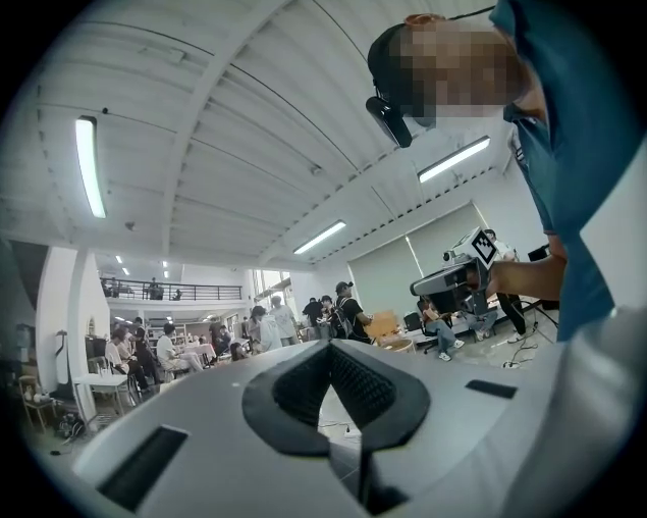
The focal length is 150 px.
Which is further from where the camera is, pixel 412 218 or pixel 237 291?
pixel 237 291

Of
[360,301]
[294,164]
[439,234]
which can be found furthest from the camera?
[360,301]

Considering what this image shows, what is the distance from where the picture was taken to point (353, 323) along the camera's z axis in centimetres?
182.7

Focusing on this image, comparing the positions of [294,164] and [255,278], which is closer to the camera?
[294,164]

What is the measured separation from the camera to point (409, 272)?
334.5cm

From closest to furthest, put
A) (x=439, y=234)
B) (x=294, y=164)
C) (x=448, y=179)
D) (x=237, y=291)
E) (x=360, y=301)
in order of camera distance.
(x=294, y=164), (x=448, y=179), (x=439, y=234), (x=360, y=301), (x=237, y=291)

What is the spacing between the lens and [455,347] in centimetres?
165.7

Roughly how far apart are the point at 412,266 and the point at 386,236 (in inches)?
37.35

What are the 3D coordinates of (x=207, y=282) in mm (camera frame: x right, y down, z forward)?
(-3568, 726, 4059)

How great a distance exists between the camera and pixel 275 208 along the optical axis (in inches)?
84.58

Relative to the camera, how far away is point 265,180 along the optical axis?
1.656m

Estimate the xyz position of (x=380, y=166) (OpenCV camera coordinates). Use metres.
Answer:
(0.726, -1.183, 1.737)

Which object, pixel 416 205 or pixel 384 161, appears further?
pixel 416 205

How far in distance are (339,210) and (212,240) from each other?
2.306 meters

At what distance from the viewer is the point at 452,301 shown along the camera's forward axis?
261 millimetres

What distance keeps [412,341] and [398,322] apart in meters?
1.207

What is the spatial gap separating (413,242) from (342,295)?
2398mm

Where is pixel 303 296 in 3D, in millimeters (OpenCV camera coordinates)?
(-686, 1254, 5066)

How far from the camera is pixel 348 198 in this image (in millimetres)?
2196

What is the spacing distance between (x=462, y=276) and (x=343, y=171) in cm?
195.5

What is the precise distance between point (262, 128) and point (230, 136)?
0.295 metres

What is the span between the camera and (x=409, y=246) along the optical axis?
3362mm

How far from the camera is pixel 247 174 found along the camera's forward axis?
1497 millimetres
